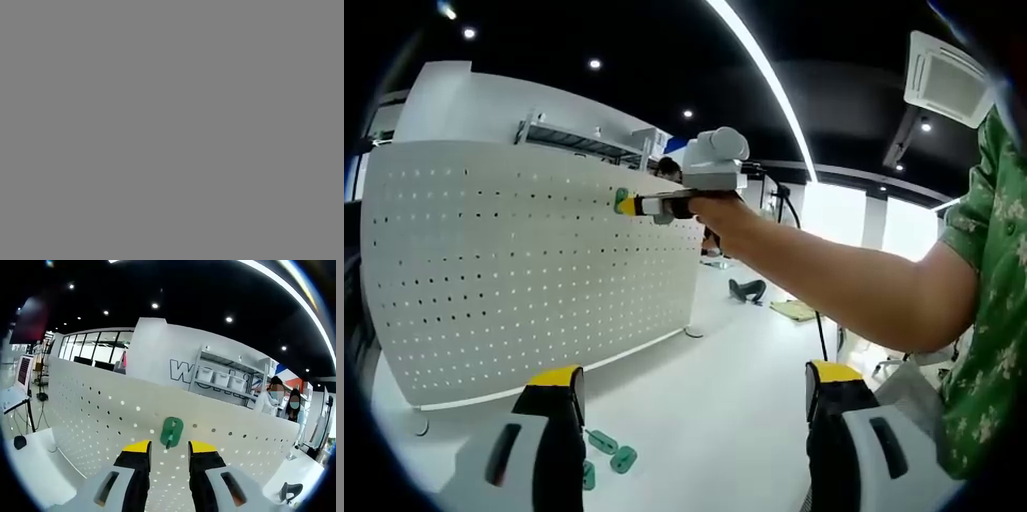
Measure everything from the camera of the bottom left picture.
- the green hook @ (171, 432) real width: 2.5 cm
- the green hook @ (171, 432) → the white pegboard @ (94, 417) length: 13.8 cm
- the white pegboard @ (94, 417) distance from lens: 16.1 cm
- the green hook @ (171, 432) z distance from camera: 13.7 cm
